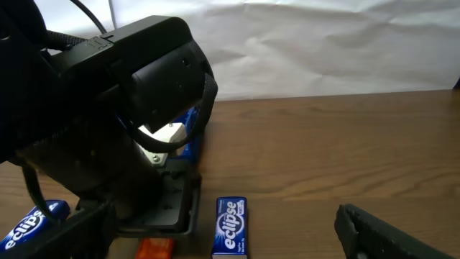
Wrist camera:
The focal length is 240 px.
The picture puts the blue pack @ (231, 238) at a depth of 24 centimeters.
Centering the claw on the blue pack @ (231, 238) means moving it 0 centimeters right and 14 centimeters down.
